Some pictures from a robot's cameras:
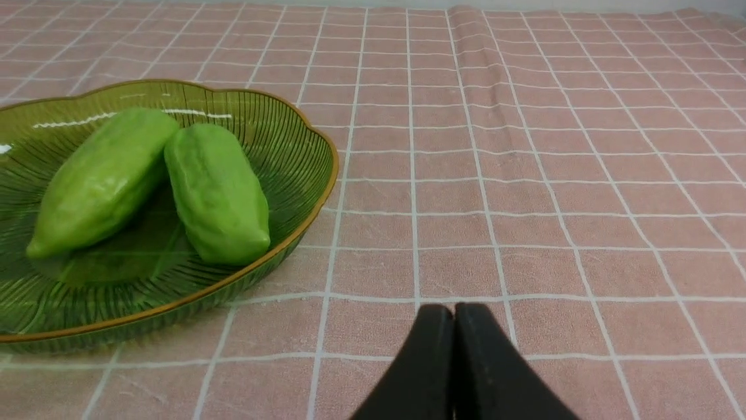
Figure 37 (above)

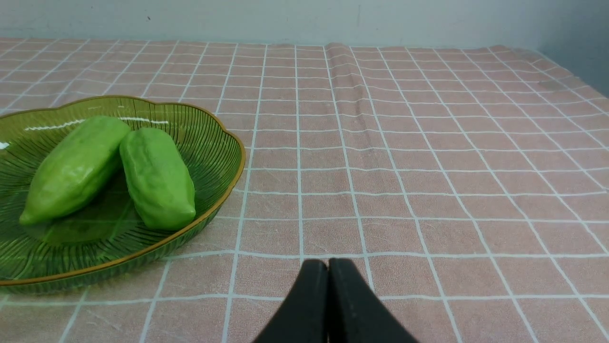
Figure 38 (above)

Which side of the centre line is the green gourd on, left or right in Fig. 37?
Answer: Left
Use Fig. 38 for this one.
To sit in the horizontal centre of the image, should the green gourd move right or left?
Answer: Right
